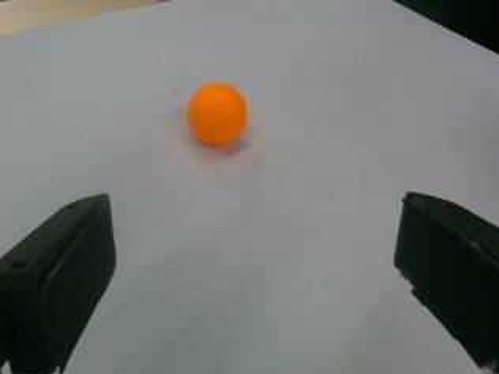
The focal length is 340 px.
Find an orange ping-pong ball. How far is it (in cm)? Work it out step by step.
Position in the image: (217, 106)
Endpoints: (204, 87), (231, 141)
Span in the image = √((231 - 204)² + (141 - 87)²) = 60 px
Actual span ≈ 3.8 cm
Distance from the camera = focal length · actual span / span in the image = 340 · 3.8 / 60 = 21.5 cm
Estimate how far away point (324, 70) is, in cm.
31.5
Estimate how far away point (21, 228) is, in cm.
18.0
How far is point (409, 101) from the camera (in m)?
0.304
